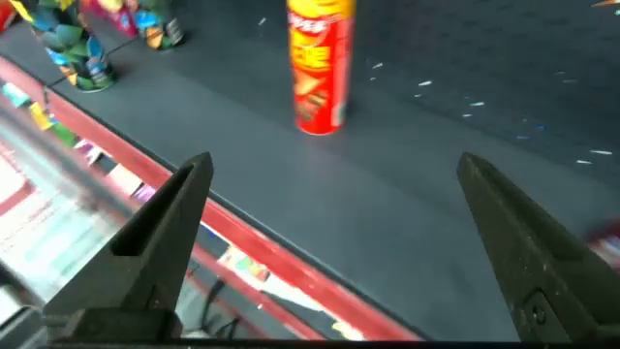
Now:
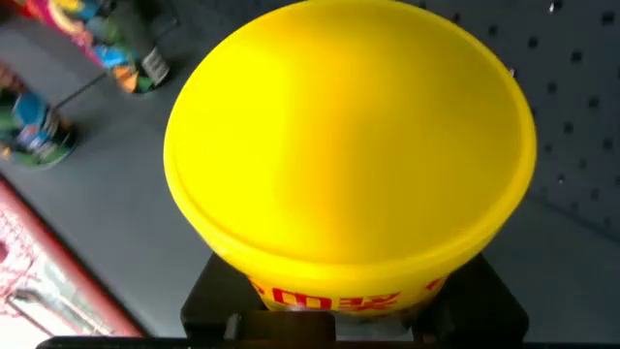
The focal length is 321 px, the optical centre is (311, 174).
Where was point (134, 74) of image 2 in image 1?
[160, 33]
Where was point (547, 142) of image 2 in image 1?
[416, 62]
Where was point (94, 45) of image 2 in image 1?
[137, 10]
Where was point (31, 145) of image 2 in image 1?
[92, 71]
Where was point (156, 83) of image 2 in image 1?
[173, 43]
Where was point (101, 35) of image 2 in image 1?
[144, 3]
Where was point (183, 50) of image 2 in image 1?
[190, 27]
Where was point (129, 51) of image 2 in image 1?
[160, 16]
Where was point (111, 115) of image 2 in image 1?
[141, 63]
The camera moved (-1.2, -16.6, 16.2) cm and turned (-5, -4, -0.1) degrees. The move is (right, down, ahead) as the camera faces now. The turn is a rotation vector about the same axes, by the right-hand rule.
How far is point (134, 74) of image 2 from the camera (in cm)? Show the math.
Match in image 1: (160, 33)
Lens distortion: small
Without the rotation = (160, 33) rotated by (5, 4, 0.1) degrees = (181, 3)
Disparity in y = 3 − 74 = -71 px
Pixels from centre = 3 − 174 = -171 px
Depth = (focal length × move down − pixels from centre × move ahead) / disparity = (321 × (-16.6) − (-171) × 16.2) / (-71) = (-5328.6 − (-2770.2)) / (-71) = -2558.4 / (-71) = 36.0 cm
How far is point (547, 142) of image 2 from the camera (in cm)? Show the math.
Match in image 1: (416, 62)
Lens distortion: small
Without the rotation = (416, 62) rotated by (5, 4, 0.1) degrees = (446, 26)
Disparity in y = 26 − 142 = -116 px
Pixels from centre = 26 − 174 = -148 px
Depth = (focal length × move down − pixels from centre × move ahead) / disparity = (321 × (-16.6) − (-148) × 16.2) / (-116) = (-5328.6 − (-2397.6)) / (-116) = -2931 / (-116) = 25.3 cm
